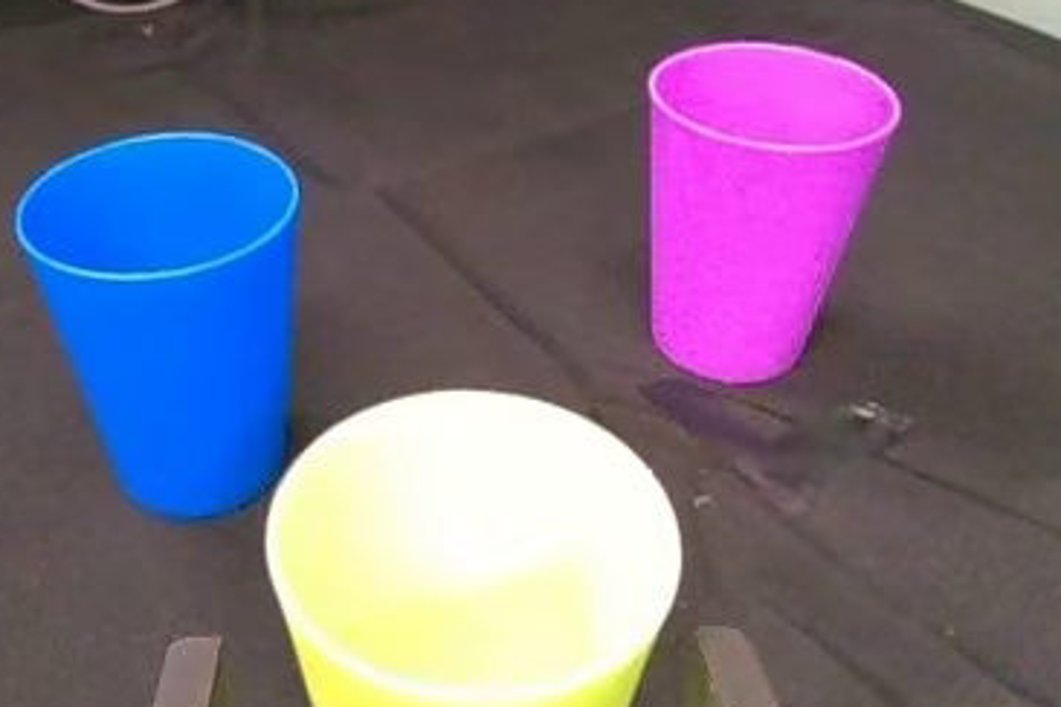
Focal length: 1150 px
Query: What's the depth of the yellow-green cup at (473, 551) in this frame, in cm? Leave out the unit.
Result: 21
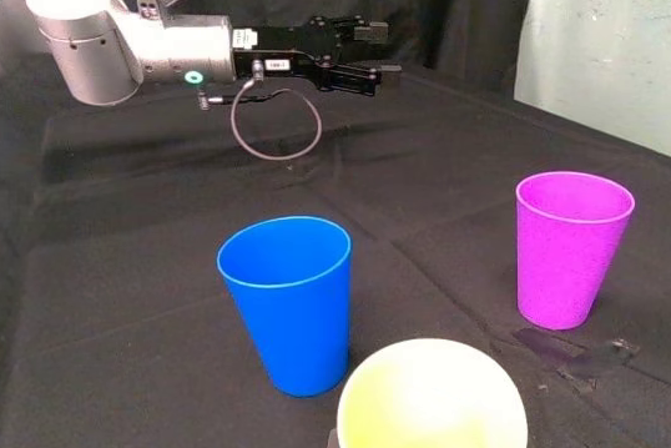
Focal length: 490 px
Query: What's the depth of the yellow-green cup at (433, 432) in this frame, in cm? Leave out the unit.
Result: 18
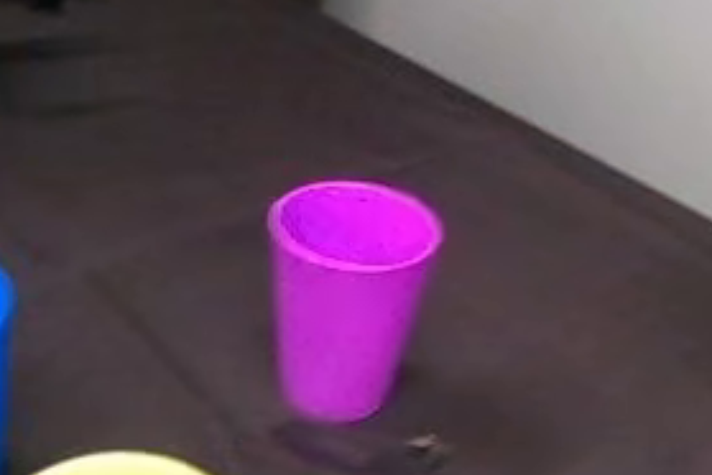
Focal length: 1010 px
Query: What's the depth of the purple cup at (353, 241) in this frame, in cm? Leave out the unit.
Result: 42
